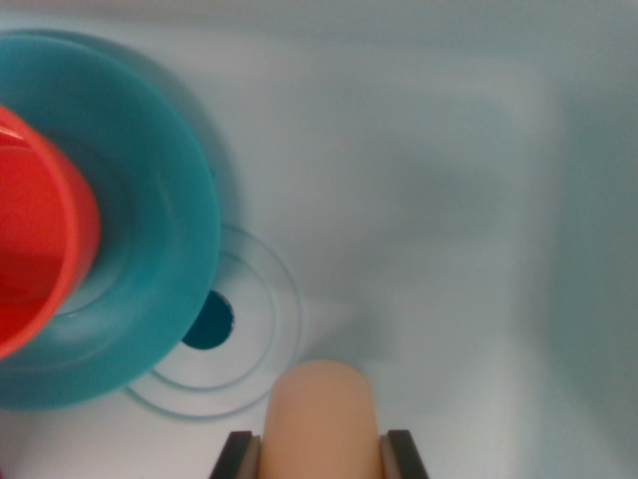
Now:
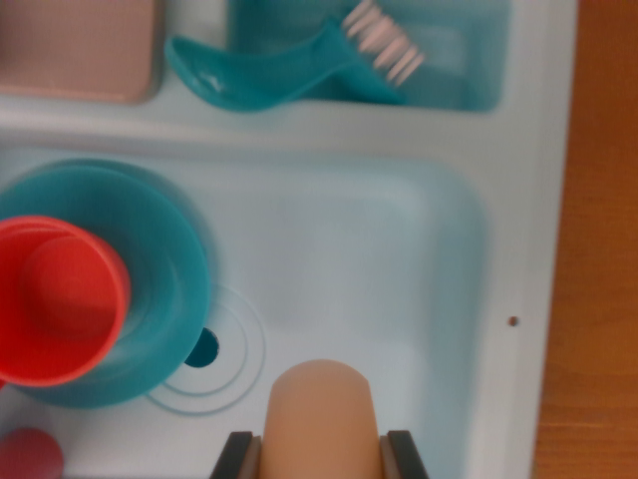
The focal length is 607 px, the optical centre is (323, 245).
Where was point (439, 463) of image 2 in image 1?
out of view
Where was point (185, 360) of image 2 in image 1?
[183, 338]
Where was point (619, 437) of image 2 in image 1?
out of view
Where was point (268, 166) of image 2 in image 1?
[312, 43]
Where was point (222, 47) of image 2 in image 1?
out of view
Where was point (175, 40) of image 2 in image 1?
out of view
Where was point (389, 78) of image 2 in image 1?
out of view
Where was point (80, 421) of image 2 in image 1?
[27, 426]
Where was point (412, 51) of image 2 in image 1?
out of view
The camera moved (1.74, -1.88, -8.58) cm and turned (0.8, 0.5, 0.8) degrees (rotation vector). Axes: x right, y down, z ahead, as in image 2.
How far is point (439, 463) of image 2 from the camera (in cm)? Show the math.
In image 1: out of view, so can't triangulate
Depth ≈ 24.2 cm
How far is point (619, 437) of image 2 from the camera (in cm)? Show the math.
In image 1: out of view, so can't triangulate
Depth ≈ 32.8 cm
